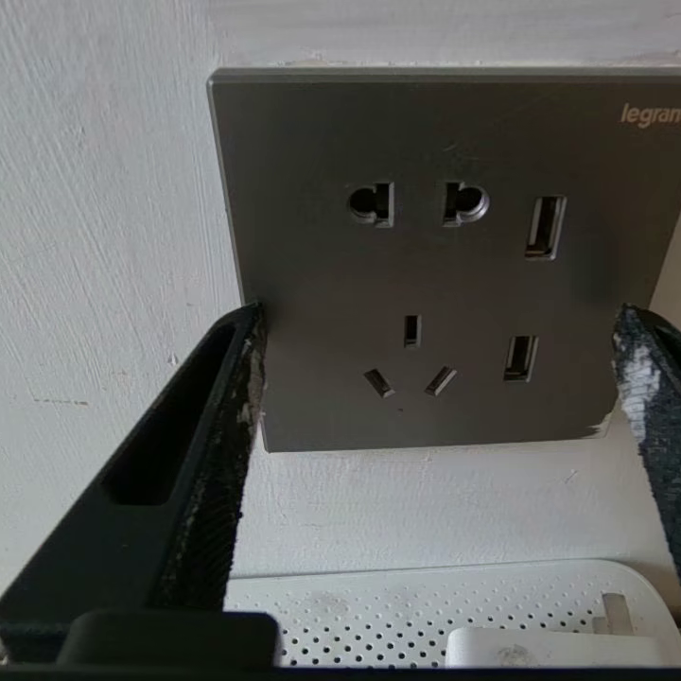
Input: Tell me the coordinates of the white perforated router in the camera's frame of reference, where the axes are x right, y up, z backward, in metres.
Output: (-0.010, -0.089, -0.203)
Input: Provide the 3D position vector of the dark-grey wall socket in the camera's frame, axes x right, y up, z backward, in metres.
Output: (0.013, 0.029, -0.116)
